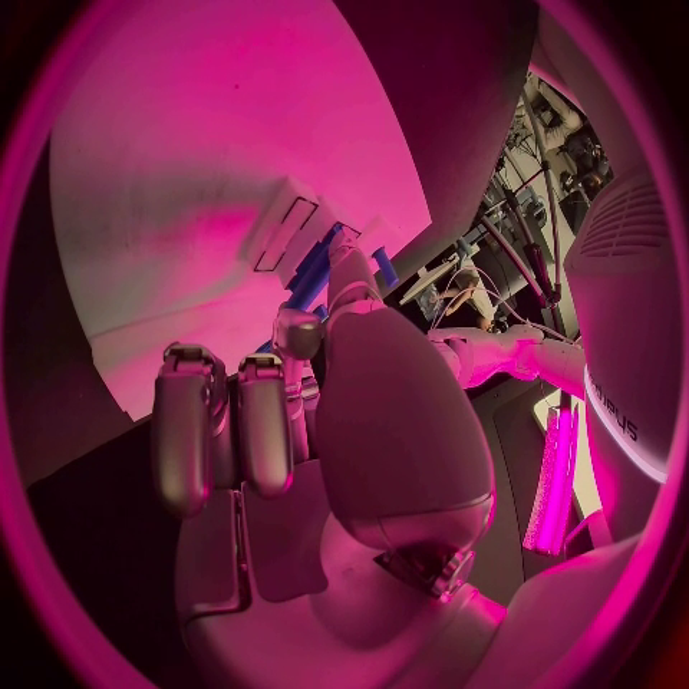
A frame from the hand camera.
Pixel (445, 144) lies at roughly 126 millimetres from the camera.
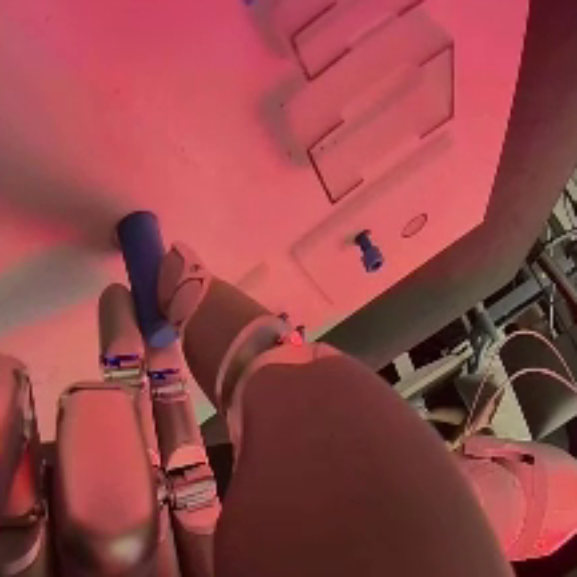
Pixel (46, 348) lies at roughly 160 millimetres from the camera.
